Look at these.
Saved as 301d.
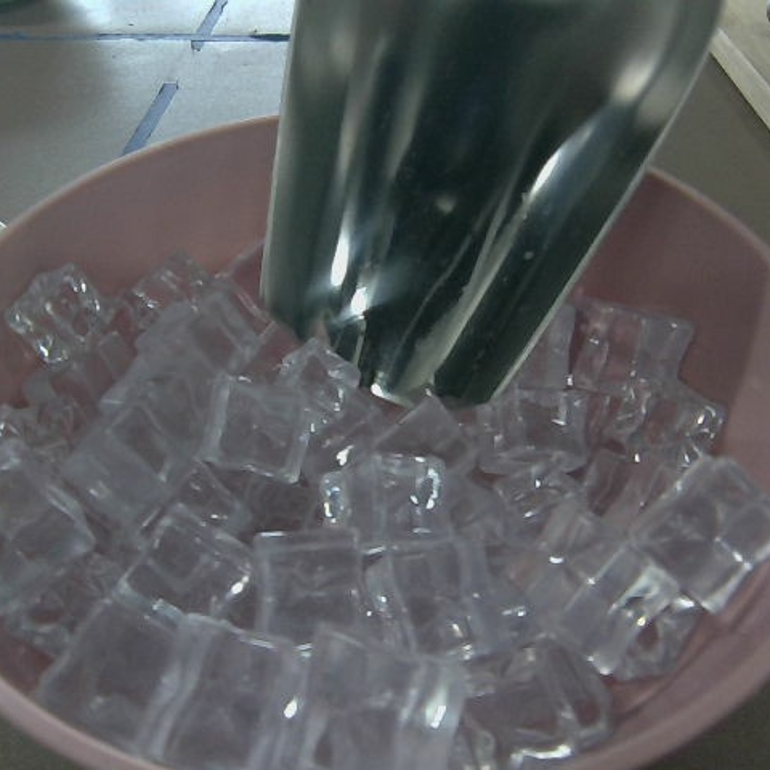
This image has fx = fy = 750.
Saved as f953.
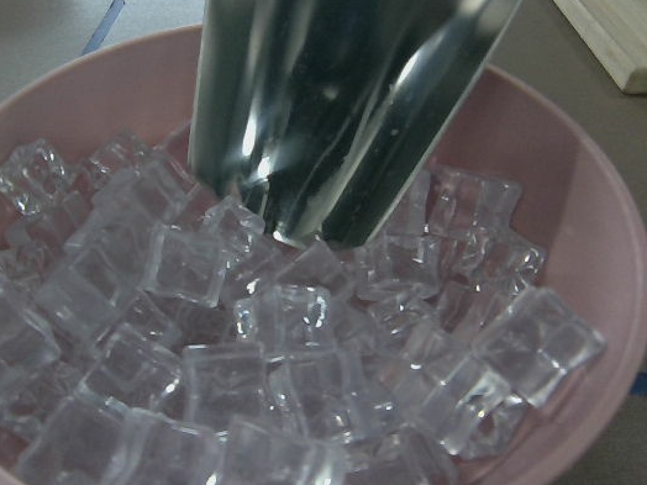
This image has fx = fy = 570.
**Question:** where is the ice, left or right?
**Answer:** right

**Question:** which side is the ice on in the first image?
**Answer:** right

